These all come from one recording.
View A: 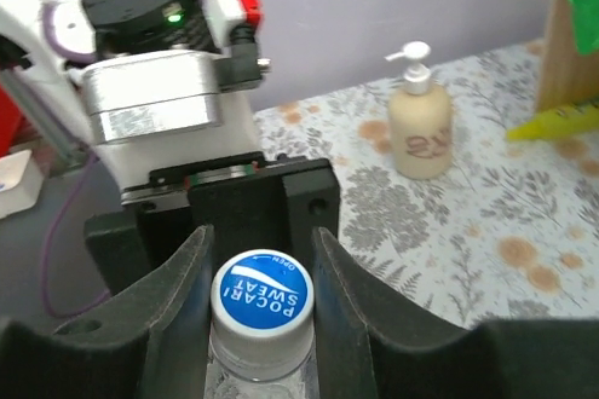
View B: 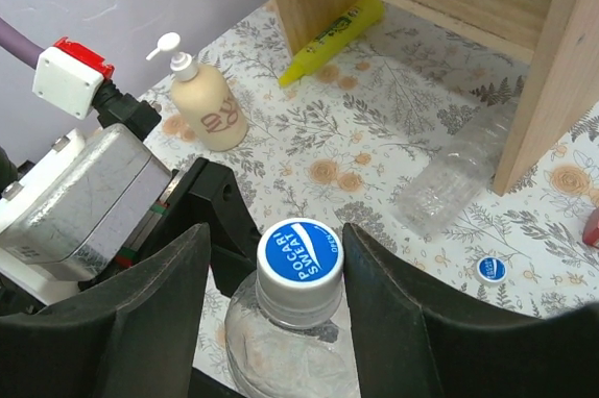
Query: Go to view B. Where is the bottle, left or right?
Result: left
